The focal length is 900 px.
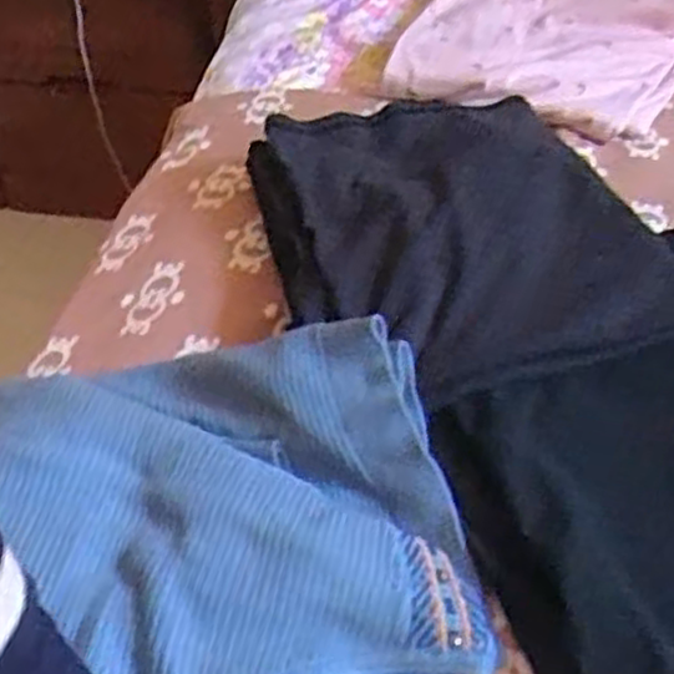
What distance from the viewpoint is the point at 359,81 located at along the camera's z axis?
0.88 metres

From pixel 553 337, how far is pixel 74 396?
28.3cm

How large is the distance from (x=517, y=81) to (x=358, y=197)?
27.4cm

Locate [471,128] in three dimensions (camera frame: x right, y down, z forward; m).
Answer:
(0.110, -0.169, 0.718)

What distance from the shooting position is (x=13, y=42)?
1.41 m

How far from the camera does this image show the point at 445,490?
48.4 cm

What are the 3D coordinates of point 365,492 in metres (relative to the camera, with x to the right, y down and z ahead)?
(0.016, 0.085, 0.499)

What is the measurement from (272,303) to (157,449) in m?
0.17

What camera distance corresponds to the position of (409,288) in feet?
1.82

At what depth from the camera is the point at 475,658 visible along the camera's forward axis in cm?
41.8

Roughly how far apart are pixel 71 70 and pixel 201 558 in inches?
44.50

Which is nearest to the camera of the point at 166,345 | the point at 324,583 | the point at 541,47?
the point at 324,583

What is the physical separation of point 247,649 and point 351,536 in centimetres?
7.5

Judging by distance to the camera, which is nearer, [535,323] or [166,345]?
[535,323]

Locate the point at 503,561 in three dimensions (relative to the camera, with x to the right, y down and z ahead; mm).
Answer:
(84, 113, 455)

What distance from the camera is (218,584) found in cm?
44.5

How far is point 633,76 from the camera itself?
826mm

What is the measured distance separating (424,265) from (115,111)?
0.99 metres

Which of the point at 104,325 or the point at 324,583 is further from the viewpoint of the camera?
the point at 104,325

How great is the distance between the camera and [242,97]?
869mm

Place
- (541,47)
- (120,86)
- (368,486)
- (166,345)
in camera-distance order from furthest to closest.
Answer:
(120,86) → (541,47) → (166,345) → (368,486)

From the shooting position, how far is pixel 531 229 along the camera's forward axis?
59.3 cm

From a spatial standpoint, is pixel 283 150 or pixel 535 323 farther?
pixel 283 150
